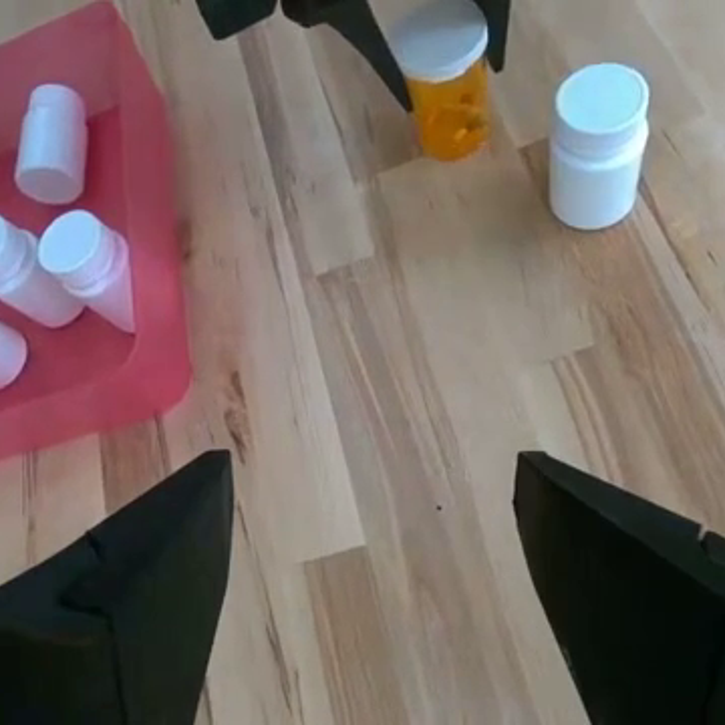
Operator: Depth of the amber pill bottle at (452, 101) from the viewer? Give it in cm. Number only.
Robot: 31.3
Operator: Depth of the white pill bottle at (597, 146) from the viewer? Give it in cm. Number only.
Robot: 26.5
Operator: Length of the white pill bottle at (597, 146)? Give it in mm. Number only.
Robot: 76
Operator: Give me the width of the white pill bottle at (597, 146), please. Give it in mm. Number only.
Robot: 39
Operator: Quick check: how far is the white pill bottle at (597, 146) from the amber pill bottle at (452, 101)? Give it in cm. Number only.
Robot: 7.8
